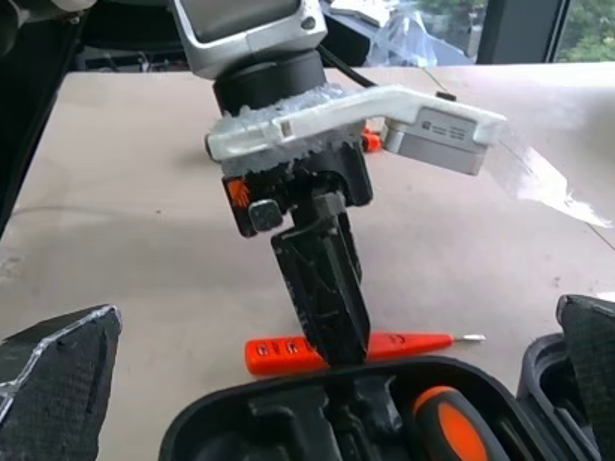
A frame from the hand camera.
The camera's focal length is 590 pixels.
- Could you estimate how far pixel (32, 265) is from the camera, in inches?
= 13.2
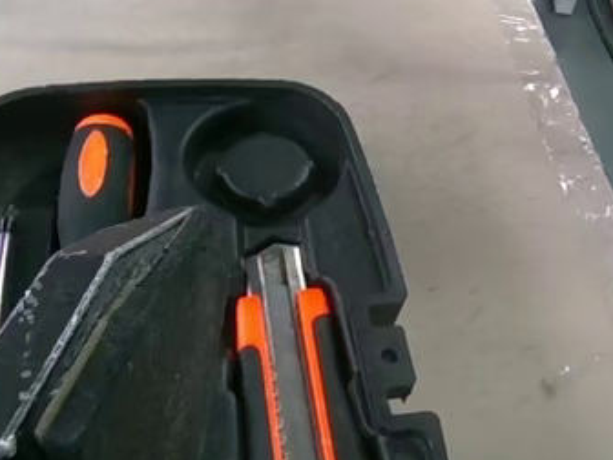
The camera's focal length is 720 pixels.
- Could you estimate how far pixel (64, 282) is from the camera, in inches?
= 2.9
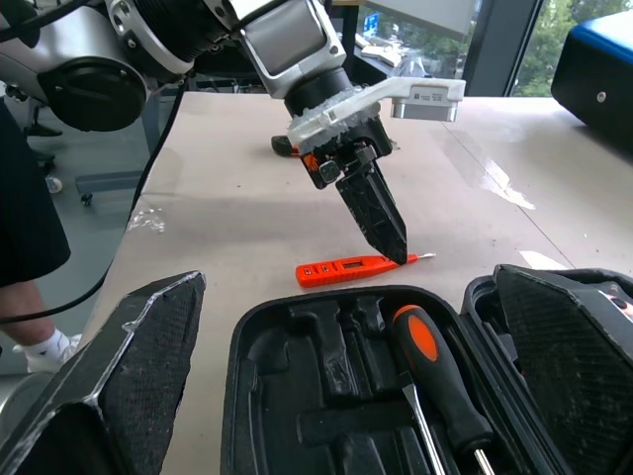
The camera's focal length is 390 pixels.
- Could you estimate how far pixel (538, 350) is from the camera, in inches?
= 3.2
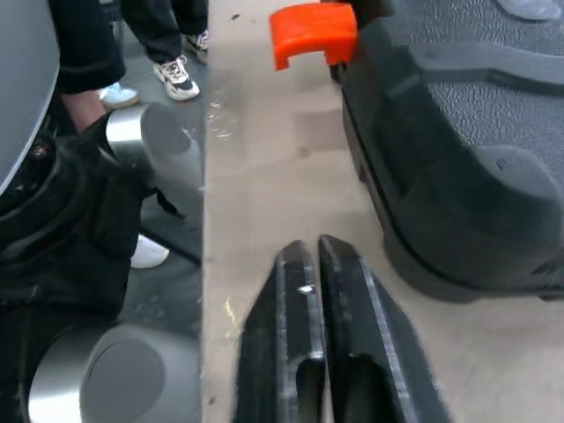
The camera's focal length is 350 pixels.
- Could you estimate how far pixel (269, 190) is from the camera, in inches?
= 6.6
